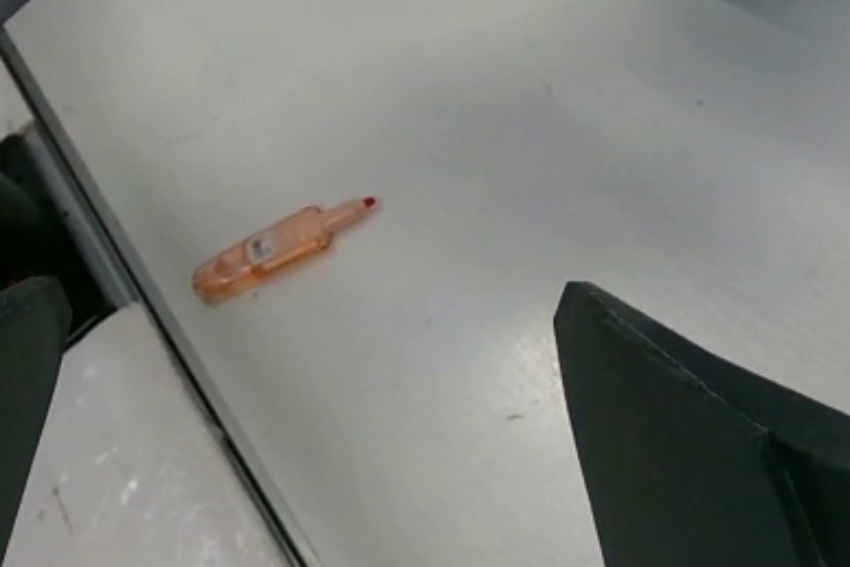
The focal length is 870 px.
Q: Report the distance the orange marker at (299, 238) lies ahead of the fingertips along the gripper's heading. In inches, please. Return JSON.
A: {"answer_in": 7.9}
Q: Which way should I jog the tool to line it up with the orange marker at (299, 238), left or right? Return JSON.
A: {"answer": "left"}
